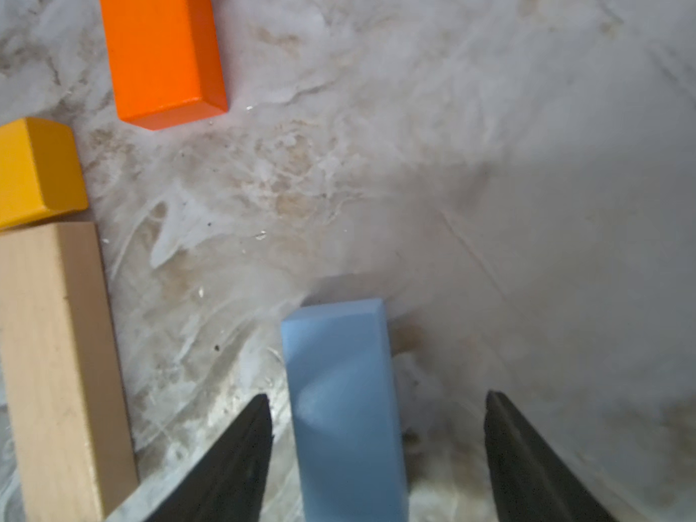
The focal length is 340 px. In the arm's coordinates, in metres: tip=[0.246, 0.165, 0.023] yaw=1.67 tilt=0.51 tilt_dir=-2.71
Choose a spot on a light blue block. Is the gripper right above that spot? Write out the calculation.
Light blue block: at (339, 379)
Where the gripper would land: (382, 412)
Gap right in the image ~ -0.011 m
Gap up in the image ~ 0.010 m
Image right, in the arm's axes = (cos(yaw), sin(yaw)) = (cos(1.67), sin(1.67)) = (-0.099, 0.995)
Image up, in the arm's axes = (-sin(yaw), cos(yaw)) = (-0.995, -0.099)
Move = gap right * image right + gap up * image up = -0.011 * (-0.099, 0.995) + 0.010 * (-0.995, -0.099) = (-0.009, -0.012) m
New position = tip + move = (0.246, 0.165) + (-0.009, -0.012) = (0.237, 0.153) m
Length of the move = sqrt((-0.009)**2 + (-0.012)**2) = 0.015 m
Lined up (within 0.02 m)? 0.015 < 0.02, so yes
